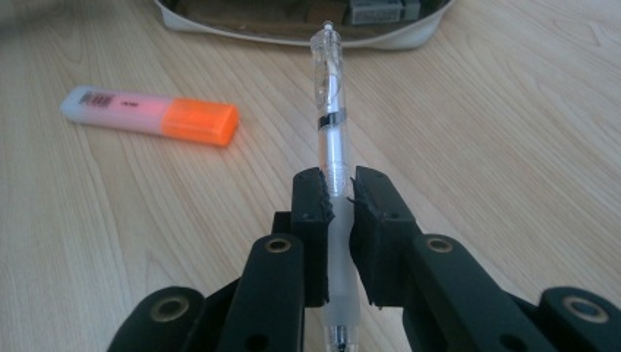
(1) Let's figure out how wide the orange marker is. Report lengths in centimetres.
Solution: 2.3 centimetres.
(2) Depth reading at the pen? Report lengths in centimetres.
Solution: 8.6 centimetres.
